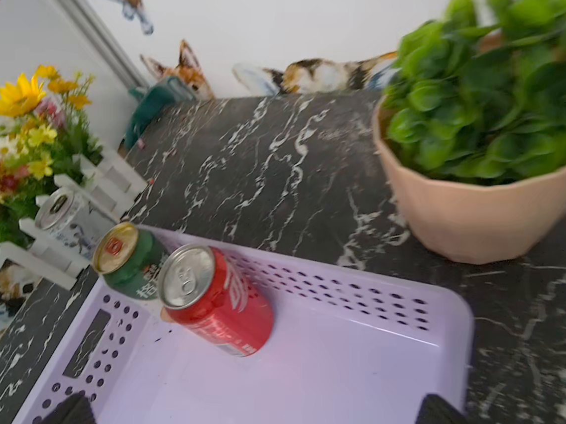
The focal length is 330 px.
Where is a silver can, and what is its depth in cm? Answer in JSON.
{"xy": [68, 218], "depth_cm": 37.0}
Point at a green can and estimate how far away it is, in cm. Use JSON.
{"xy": [131, 256], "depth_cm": 32.1}
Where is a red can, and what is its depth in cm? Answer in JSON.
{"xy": [211, 299], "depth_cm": 25.8}
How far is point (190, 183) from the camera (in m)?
0.535
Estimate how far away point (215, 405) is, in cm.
32.4
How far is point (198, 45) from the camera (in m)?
0.598
